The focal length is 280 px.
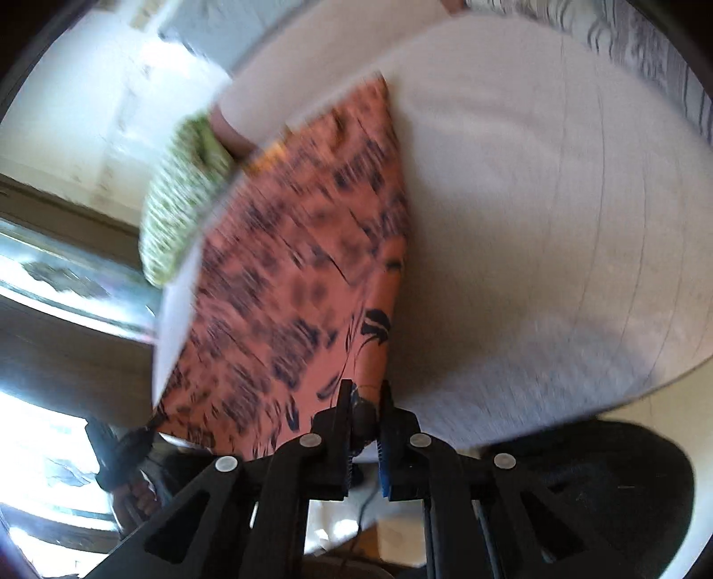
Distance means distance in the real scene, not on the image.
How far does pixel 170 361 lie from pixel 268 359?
53.3 centimetres

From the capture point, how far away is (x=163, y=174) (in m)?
0.59

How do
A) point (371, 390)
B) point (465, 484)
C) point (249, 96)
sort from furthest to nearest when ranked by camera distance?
point (249, 96), point (371, 390), point (465, 484)

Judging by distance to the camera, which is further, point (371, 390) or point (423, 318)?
point (423, 318)

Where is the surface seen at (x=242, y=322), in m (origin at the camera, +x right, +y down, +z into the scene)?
(-0.144, 0.016, 0.317)

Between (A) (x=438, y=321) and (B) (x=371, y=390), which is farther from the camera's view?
(A) (x=438, y=321)

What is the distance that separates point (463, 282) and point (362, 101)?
31.4 cm

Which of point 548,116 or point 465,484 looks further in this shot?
point 548,116

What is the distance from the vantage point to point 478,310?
6.46 inches

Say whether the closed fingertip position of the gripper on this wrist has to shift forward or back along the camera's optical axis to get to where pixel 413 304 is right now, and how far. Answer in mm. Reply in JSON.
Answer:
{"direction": "forward", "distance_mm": 66}

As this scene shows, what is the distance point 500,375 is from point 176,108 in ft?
4.09

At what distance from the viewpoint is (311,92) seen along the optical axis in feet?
1.68

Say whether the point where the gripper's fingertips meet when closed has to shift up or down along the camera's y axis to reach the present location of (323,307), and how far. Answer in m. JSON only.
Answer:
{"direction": "up", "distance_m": 0.038}

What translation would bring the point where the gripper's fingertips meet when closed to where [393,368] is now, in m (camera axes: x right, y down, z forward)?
(0.022, 0.005, 0.061)

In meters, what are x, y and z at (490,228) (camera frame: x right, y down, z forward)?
(0.090, -0.056, 0.170)

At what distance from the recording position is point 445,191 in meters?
0.20

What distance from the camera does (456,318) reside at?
0.17m

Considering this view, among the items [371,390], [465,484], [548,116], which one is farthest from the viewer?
[548,116]

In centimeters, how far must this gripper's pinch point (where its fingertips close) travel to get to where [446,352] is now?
7.0

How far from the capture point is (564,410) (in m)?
0.12

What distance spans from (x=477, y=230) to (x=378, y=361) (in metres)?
0.12

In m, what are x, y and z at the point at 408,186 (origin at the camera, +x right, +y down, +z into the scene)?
(0.043, -0.110, 0.227)

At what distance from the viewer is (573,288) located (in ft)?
0.41

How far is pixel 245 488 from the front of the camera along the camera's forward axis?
0.06 meters

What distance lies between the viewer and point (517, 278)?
152 mm

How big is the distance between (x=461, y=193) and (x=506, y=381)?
14.1 cm

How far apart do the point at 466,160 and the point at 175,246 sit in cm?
84.2
